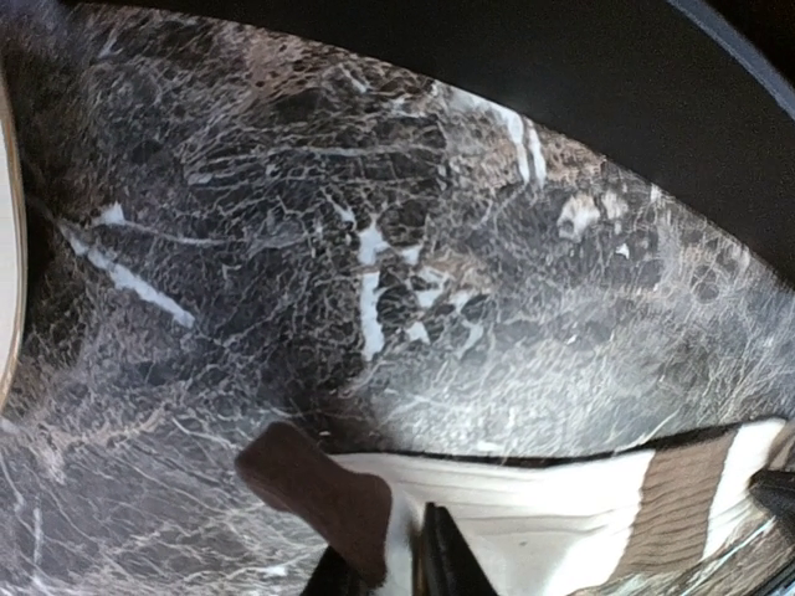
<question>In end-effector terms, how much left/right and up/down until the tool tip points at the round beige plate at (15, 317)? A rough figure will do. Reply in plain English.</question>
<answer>10 centimeters to the left and 5 centimeters up should do it.</answer>
